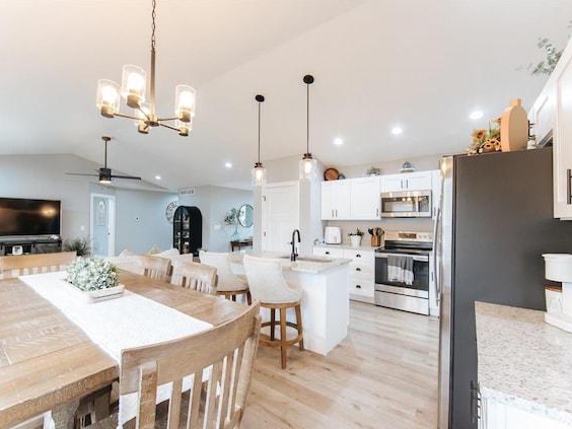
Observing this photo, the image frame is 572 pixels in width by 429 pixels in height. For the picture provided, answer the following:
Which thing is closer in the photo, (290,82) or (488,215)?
(488,215)

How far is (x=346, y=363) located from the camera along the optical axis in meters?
2.36

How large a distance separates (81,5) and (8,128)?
3.42m

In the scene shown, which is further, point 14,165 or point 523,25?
point 14,165

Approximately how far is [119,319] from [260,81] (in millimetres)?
3052

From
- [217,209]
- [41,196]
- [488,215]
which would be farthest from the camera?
[217,209]

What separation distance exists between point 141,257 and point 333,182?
3.45 m

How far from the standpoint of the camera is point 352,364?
92.4 inches

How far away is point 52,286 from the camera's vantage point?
5.60 ft

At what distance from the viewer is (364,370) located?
2255 mm

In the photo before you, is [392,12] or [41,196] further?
[41,196]

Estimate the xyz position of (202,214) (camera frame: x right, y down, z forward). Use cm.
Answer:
(-260, 0, 780)

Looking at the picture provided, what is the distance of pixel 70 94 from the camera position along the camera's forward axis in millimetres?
3130

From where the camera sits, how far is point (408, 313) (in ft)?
12.0

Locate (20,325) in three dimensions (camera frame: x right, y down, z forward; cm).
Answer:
(-120, 50, 112)

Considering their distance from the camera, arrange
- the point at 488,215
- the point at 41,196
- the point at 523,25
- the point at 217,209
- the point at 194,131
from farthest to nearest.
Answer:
the point at 217,209 → the point at 41,196 → the point at 194,131 → the point at 523,25 → the point at 488,215

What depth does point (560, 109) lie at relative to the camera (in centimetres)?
121

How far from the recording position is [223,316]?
128 cm

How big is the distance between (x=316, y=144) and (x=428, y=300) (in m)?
2.97

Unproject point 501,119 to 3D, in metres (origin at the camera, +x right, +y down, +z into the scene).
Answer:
(1.26, -0.56, 1.51)

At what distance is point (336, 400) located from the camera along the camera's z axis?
1885mm

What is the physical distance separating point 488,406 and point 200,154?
5.76m

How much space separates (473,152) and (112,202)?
8701mm
